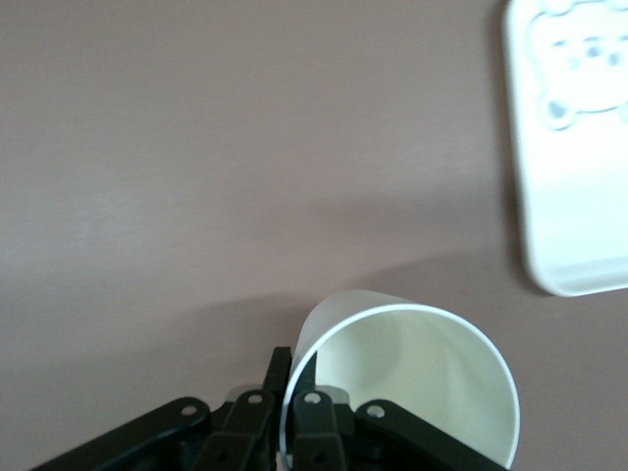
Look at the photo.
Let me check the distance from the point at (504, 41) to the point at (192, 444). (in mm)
approximately 300 millimeters
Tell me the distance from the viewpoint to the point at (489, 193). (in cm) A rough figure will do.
approximately 27 centimeters
